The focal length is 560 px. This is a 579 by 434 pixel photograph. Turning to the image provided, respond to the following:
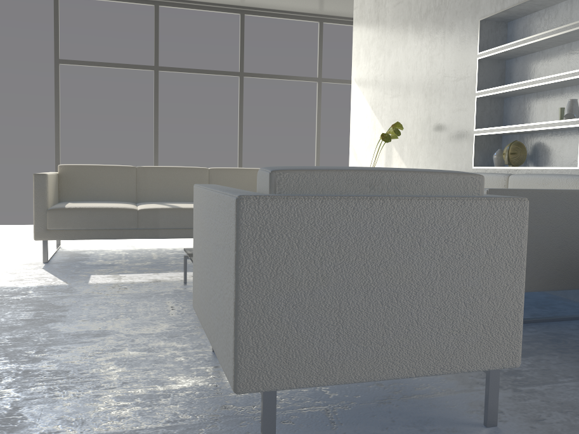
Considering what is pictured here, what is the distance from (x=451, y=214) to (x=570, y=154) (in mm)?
2280

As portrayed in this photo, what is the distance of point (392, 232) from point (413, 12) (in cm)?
374

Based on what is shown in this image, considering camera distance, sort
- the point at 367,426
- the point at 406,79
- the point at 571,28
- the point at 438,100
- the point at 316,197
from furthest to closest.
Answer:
1. the point at 406,79
2. the point at 438,100
3. the point at 571,28
4. the point at 367,426
5. the point at 316,197

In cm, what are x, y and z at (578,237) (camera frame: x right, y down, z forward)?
(125, 9, 243)

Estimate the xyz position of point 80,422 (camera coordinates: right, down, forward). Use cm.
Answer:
(-53, 52, 144)

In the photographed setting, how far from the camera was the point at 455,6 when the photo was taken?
13.0 ft

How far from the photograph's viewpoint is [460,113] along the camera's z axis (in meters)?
3.91

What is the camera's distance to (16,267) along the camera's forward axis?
355 cm

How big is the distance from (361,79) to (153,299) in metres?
3.59

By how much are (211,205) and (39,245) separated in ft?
11.5

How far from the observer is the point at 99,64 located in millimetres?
6074

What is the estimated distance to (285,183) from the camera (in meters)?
1.29

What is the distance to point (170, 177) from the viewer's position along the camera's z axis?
4472mm

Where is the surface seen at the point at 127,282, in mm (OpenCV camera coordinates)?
(-907, 368, 3155)

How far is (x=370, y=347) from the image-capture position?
1.31 metres

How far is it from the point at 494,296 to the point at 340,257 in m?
0.43

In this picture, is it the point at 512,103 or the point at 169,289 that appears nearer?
the point at 169,289

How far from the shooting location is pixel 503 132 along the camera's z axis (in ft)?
11.4

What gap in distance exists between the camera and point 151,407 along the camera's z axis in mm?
1534

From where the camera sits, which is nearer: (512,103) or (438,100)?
(512,103)

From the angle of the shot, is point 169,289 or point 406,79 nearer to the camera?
point 169,289

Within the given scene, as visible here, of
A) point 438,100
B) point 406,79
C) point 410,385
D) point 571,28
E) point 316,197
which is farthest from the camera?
point 406,79

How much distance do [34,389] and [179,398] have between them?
1.41 feet
